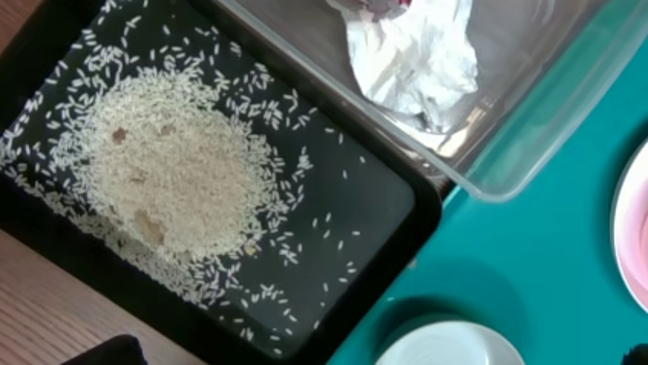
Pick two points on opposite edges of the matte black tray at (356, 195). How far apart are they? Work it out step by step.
True span ~ 29.5 cm
Edges: (12, 42), (360, 317)
Span in the image = sqrt((360 - 12)**2 + (317 - 42)**2) = 444 px
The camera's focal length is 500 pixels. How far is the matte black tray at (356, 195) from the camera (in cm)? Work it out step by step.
Depth = focal length * true span / span in the image = 500 * 29.5 / 444 = 33.2 cm
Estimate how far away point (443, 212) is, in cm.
36.6
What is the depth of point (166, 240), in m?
0.35
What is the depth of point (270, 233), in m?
0.36
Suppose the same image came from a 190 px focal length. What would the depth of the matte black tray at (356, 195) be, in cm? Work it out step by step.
Depth = focal length * true span / span in the image = 190 * 29.5 / 444 = 12.6 cm
